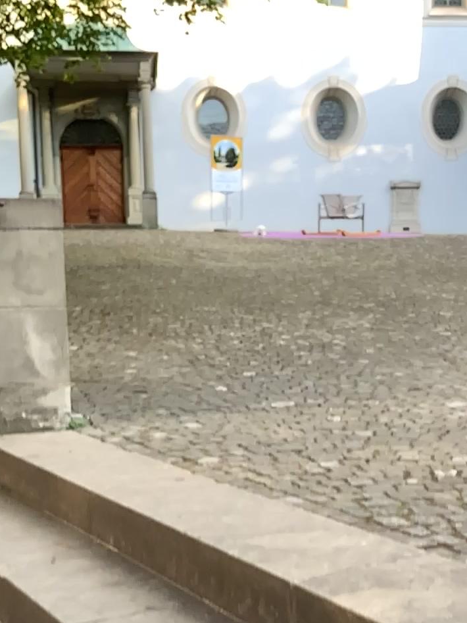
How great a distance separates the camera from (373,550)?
214cm

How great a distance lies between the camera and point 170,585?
2.52 meters

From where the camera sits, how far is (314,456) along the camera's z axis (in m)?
3.42

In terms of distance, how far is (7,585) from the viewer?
103 inches

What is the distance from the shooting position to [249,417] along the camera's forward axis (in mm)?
3951
